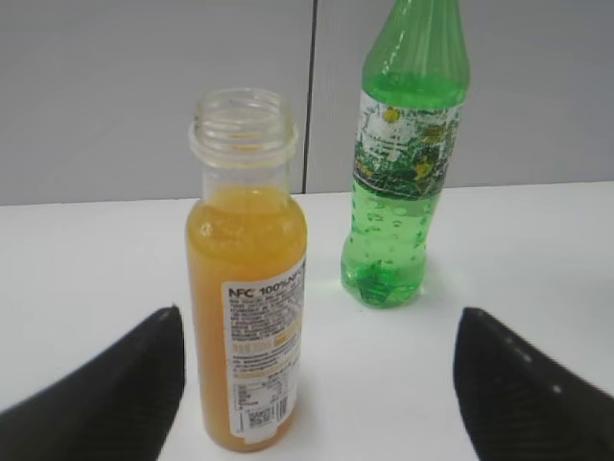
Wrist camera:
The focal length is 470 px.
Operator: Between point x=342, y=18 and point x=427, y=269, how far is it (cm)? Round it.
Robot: It comes to 22 cm.
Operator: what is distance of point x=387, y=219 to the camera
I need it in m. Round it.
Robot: Maybe 0.31 m.
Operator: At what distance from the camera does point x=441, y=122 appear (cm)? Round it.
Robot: Looks like 27 cm.
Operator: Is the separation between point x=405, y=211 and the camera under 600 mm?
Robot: yep
